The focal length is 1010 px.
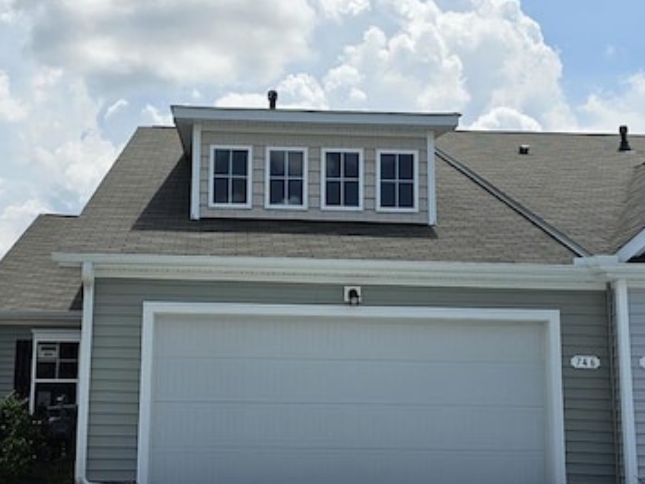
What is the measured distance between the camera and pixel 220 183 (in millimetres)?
14863

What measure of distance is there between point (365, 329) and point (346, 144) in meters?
3.19

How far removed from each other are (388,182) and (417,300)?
2554mm

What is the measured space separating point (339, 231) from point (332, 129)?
5.38 ft

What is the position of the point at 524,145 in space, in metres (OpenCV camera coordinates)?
(3.95, -1.88, 19.81)

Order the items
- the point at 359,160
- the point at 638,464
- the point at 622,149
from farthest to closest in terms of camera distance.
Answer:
the point at 622,149, the point at 359,160, the point at 638,464

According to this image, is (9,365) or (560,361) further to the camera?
(9,365)

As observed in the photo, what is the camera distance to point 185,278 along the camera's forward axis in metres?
12.8

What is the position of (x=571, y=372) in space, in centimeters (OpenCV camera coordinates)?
(324, 170, 1331)

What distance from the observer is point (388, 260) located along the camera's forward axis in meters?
13.2

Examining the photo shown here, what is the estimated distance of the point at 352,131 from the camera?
49.2ft

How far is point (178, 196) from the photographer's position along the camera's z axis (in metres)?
15.3

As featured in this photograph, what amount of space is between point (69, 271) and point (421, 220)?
733cm

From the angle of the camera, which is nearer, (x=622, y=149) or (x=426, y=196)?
(x=426, y=196)

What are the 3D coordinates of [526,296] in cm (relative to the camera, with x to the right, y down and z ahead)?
(269, 71, 1344)

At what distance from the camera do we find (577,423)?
13.2 m

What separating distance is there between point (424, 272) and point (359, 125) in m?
2.82

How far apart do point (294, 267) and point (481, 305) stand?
254cm

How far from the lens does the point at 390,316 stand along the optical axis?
43.4 feet

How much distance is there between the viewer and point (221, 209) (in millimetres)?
14649

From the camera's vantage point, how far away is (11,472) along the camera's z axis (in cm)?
1185

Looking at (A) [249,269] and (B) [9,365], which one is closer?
(A) [249,269]

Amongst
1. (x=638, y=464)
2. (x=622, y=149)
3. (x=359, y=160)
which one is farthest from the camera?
(x=622, y=149)
